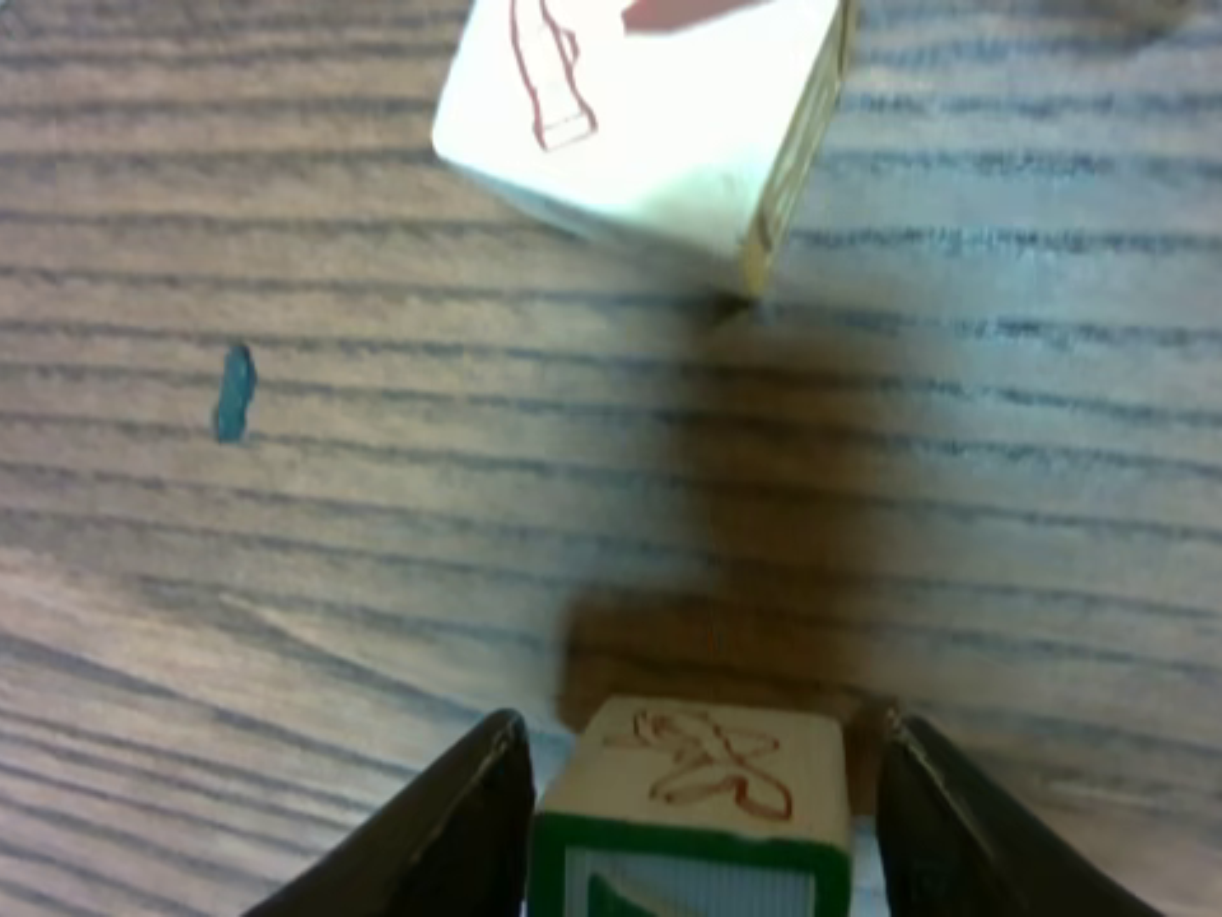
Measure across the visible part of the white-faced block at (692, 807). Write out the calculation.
Real size ≈ 2.9 cm
Edge pixels: (540, 807), (846, 807)
Apparent size = 846 − 540 = 306 px
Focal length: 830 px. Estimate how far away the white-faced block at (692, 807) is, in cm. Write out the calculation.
Distance = focal length × real size ÷ apparent size = 830 × 2.9 ÷ 306 = 7.9 cm
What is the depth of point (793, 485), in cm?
10.1
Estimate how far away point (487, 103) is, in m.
0.075
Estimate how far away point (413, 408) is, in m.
0.107
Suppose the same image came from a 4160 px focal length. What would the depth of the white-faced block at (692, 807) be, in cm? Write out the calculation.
Distance = focal length × real size ÷ apparent size = 4160 × 2.9 ÷ 306 = 39.4 cm
